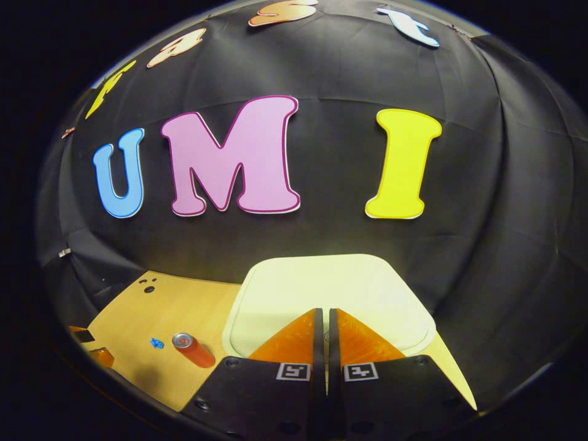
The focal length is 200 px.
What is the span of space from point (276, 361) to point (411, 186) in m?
0.47

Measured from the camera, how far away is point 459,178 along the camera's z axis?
14.57 inches

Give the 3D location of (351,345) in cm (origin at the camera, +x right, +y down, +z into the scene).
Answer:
(2.9, 7.9, 8.5)

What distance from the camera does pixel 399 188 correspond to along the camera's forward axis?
0.41 m

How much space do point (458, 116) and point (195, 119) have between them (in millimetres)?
652

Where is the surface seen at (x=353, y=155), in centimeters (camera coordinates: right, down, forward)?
(12.4, -16.2, 39.0)

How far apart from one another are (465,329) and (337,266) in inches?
28.07

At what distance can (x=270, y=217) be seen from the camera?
481 millimetres

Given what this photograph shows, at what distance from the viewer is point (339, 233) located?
1.603 feet

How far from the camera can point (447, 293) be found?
537 millimetres

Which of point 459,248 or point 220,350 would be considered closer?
point 220,350

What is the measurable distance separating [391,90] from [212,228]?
595 mm

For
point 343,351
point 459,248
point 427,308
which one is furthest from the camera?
point 427,308

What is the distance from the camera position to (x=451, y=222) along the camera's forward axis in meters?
0.43

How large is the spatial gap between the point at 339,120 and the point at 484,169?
441 mm

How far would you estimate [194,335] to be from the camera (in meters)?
0.42

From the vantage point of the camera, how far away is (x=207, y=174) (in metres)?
0.44

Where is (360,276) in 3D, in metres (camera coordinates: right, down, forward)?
(0.086, 0.084, 0.237)

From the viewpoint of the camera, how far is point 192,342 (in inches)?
11.78

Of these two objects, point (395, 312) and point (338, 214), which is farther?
point (338, 214)

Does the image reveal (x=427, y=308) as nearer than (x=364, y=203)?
No

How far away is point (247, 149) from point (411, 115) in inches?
14.79

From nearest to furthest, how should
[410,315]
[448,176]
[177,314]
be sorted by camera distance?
[410,315] → [448,176] → [177,314]
